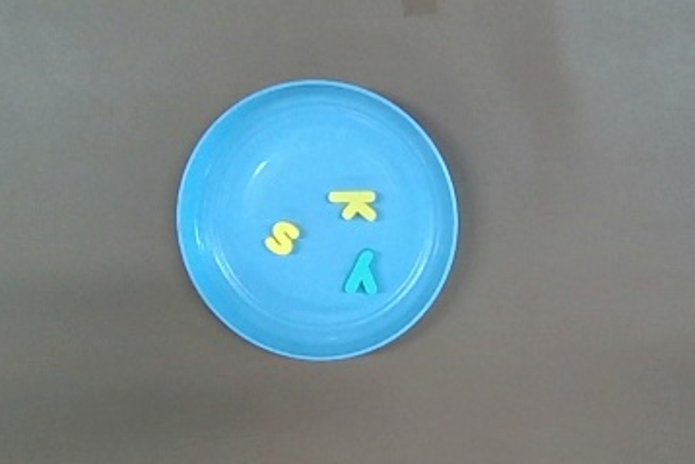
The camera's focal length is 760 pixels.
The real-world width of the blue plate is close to 19.8 centimeters.
